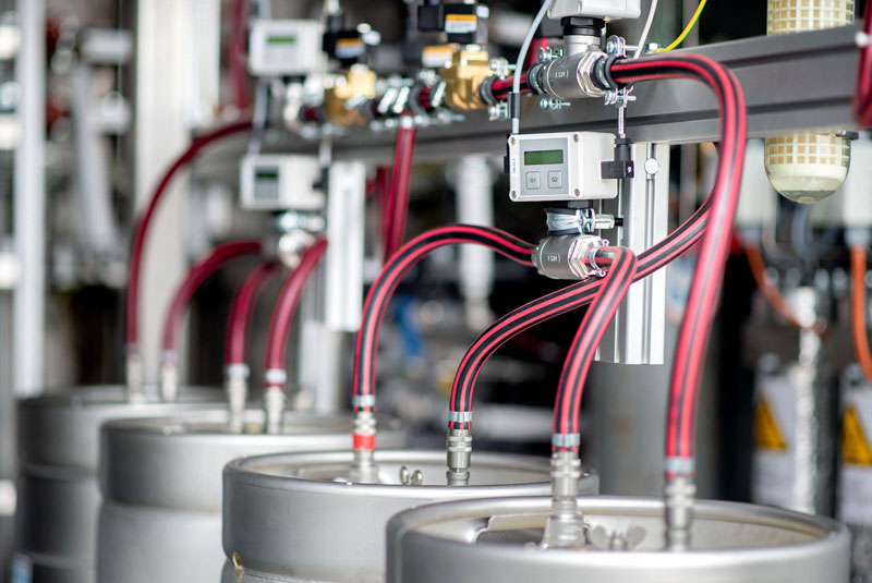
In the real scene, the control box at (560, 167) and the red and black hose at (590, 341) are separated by 0.28 m, point to point.
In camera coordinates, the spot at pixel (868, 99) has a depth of 1.62 m.
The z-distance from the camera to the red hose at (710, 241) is 1.56 m.
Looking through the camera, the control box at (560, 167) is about 1.85 m away.
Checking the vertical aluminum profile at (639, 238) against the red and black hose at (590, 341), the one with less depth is the red and black hose.
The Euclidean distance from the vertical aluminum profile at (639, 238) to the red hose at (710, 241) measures 0.34 m.
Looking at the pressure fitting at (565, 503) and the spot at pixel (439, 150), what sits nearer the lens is the pressure fitting at (565, 503).
